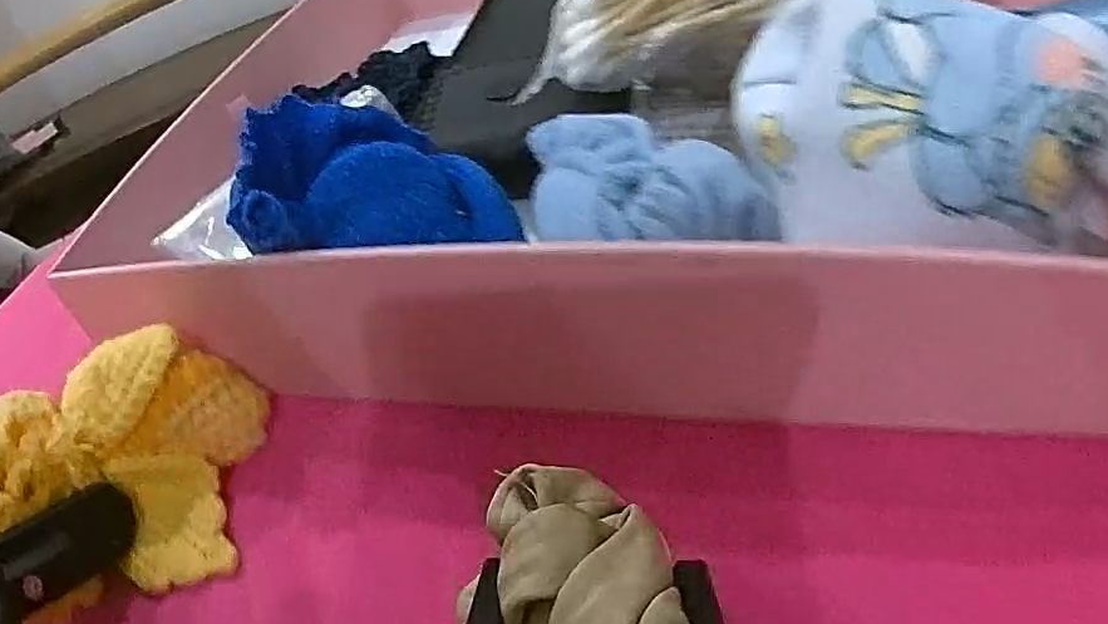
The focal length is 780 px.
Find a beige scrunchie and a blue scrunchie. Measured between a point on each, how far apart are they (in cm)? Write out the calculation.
Beige scrunchie: at (594, 615), depth ≈ 9.7 cm
Blue scrunchie: at (329, 173), depth ≈ 17.0 cm
Offset in the image plane ≈ 10.1 cm
Depth offset = 17.0 − 9.7 = 7.3 cm
Total distance = √(offset in the image plane² + depth offset²) = √(10.1² + 7.3²) = 12.5 cm
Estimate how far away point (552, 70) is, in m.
0.202
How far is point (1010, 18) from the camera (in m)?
0.124
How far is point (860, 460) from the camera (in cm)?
15.2
